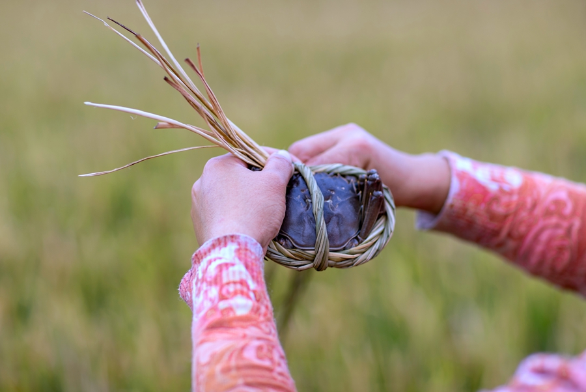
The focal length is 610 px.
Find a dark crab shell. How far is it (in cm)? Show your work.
Location: (333, 211)
Endpoints: (280, 228), (359, 196)
Size in the image = √((359 − 280)² + (228 − 196)²) = 85 px
Actual size ≈ 8.5 cm
Distance = focal length × actual size ÷ size in the image = 610 × 8.5 ÷ 85 = 61.0 cm
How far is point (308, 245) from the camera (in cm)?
59.6
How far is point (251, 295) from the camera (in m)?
0.505
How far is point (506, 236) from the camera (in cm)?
80.2
